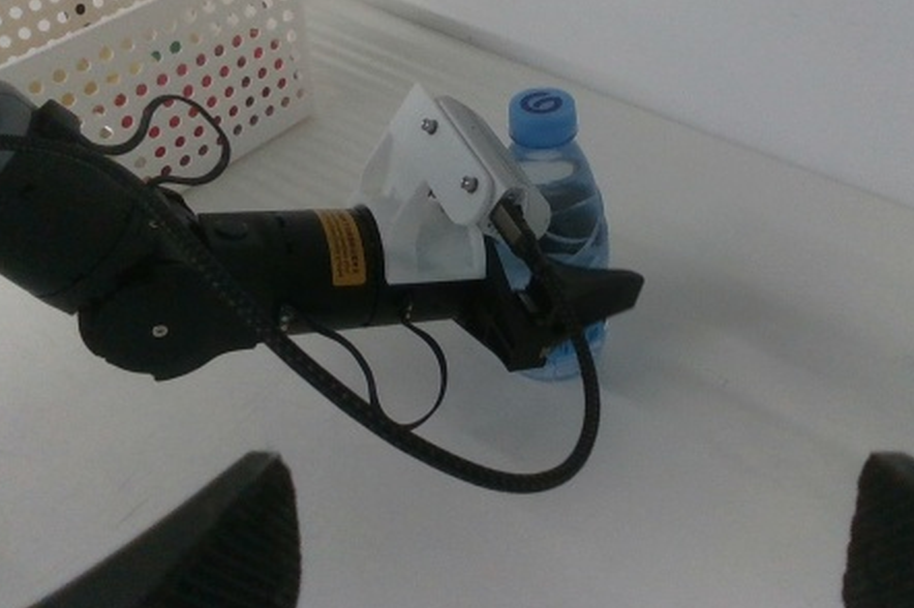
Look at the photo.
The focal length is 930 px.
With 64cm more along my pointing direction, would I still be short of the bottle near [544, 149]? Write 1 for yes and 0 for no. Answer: 0
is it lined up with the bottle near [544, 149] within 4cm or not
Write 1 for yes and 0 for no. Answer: 1
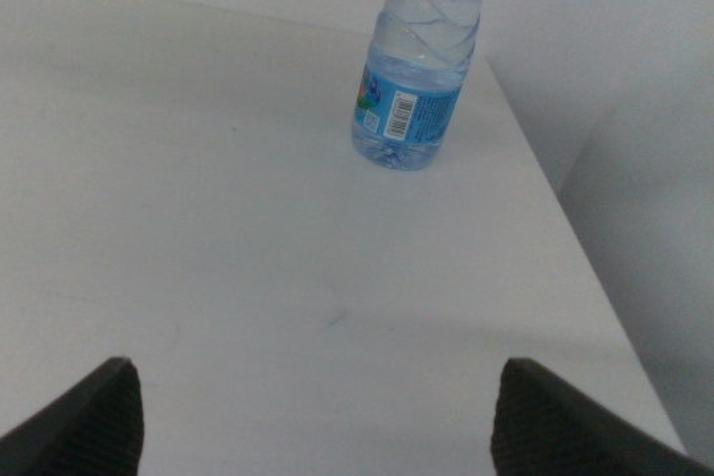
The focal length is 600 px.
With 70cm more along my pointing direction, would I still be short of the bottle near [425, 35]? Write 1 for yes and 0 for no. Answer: 0
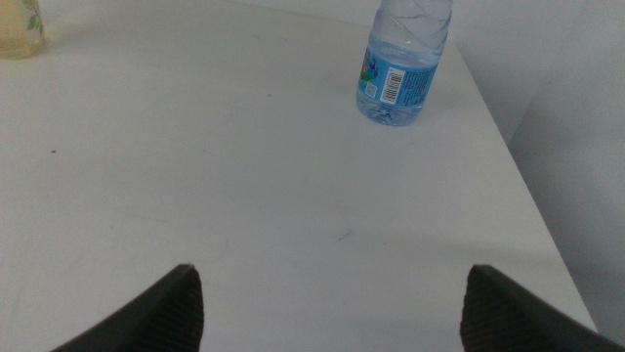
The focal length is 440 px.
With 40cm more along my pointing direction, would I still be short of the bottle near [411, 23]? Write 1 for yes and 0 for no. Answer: 0
